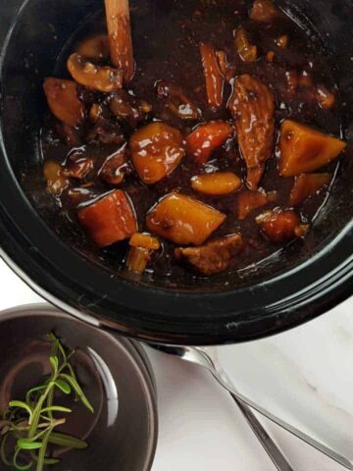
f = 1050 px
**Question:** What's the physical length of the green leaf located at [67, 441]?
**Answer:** Approximately 1.0 inches.

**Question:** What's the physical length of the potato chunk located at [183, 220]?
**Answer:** Approximately 1.8 inches.

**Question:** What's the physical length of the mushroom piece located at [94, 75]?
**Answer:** Approximately 1.4 inches.

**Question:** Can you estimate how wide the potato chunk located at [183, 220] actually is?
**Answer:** Approximately 1.2 inches.

